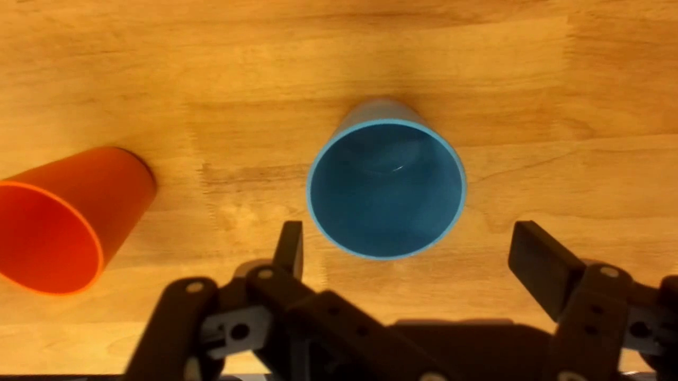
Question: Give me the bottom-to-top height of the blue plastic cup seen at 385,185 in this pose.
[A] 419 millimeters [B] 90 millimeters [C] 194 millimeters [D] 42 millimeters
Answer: B

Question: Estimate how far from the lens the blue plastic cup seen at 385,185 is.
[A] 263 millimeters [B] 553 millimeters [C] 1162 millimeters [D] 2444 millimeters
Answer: A

